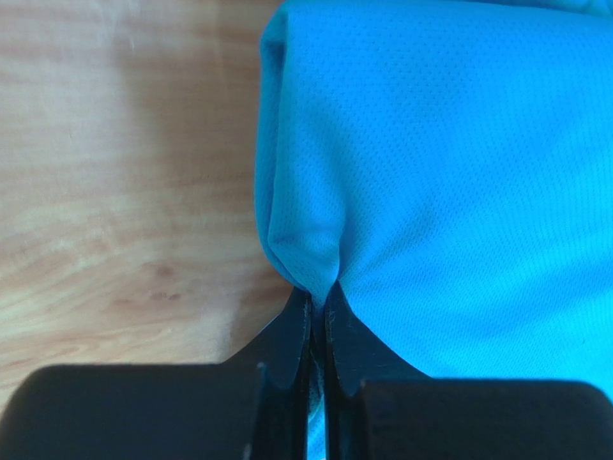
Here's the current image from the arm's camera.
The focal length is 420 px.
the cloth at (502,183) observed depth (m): 0.127
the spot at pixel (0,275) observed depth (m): 0.125
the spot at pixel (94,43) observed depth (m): 0.097
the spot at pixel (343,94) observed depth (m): 0.105
